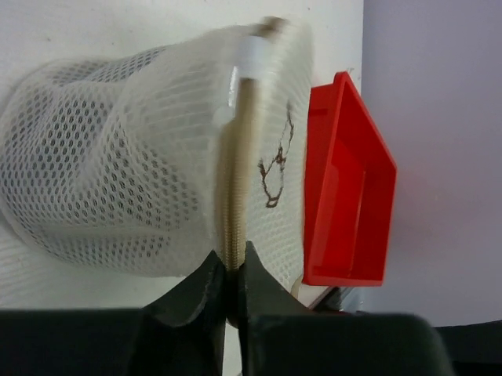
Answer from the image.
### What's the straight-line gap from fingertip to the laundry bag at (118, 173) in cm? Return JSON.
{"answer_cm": 6.5}

